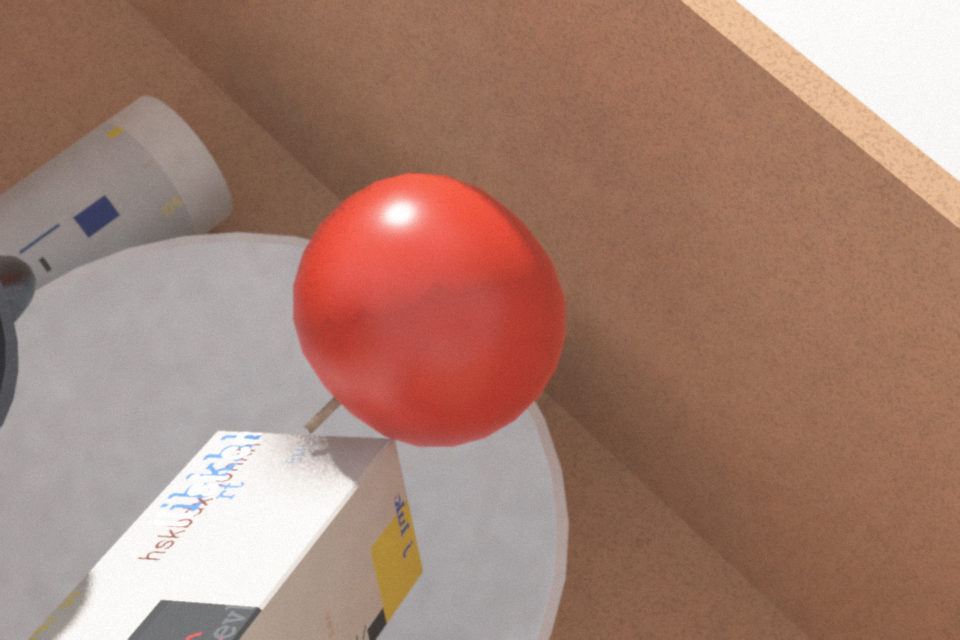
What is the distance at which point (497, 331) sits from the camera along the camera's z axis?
50.9cm

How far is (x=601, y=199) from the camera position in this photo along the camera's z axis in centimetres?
57.3

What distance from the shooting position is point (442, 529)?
2.118 feet

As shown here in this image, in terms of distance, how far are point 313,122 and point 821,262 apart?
230 mm

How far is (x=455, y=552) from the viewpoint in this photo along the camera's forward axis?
0.641 meters

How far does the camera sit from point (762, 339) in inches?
21.78

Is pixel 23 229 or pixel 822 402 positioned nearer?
pixel 822 402

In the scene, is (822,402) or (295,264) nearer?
(822,402)

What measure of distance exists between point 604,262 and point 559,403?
0.094 meters

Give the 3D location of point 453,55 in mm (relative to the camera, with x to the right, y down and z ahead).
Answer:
(-7, -70, 588)

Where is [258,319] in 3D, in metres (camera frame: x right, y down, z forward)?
(-0.065, 0.000, 0.660)

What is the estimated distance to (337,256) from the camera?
0.515 meters

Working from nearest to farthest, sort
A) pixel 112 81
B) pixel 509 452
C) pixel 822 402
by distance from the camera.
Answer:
pixel 822 402 → pixel 509 452 → pixel 112 81

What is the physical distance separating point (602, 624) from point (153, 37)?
25.4 cm

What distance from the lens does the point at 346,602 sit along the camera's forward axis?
0.512 meters

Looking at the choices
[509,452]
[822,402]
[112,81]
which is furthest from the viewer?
[112,81]

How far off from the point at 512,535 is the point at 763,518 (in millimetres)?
70

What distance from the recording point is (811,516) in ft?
1.947

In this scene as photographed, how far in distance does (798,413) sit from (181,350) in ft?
0.642

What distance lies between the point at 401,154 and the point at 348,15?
50 mm

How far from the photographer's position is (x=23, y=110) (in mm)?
730

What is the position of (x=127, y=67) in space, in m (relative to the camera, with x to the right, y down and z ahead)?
(-0.117, -0.084, 0.740)
